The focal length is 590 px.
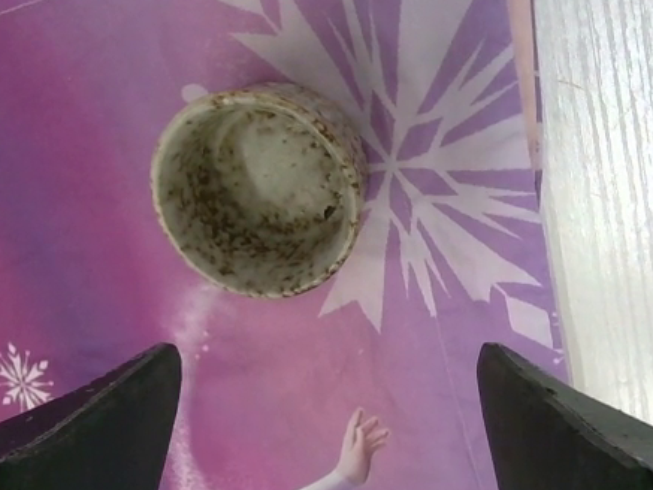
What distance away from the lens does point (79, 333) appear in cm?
28.4

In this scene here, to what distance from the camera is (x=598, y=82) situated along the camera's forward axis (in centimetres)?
19.1

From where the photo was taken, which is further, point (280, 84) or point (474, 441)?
point (474, 441)

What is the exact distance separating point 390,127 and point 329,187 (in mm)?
32

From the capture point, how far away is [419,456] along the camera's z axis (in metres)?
0.269

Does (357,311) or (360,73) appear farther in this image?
(357,311)

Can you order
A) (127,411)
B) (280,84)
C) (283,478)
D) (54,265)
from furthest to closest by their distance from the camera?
(283,478) → (54,265) → (280,84) → (127,411)

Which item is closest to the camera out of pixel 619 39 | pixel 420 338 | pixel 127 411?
pixel 127 411

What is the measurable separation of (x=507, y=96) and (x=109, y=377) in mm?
153

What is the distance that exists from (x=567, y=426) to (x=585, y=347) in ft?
0.502

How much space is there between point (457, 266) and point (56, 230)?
0.575 ft

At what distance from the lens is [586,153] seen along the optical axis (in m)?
0.201

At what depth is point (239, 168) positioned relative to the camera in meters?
0.227

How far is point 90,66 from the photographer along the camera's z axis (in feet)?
0.745

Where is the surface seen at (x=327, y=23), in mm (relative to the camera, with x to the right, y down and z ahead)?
(1, -75, 202)

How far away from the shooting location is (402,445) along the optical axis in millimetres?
269

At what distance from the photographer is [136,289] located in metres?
0.265

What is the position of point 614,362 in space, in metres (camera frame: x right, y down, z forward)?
(0.116, 0.047, 0.229)

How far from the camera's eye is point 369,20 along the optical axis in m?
0.198

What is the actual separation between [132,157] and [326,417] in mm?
144

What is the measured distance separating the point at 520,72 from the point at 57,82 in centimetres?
17.4

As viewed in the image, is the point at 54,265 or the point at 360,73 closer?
the point at 360,73

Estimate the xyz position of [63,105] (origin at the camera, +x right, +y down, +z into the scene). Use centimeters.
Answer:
(-10.4, -5.5, 23.6)
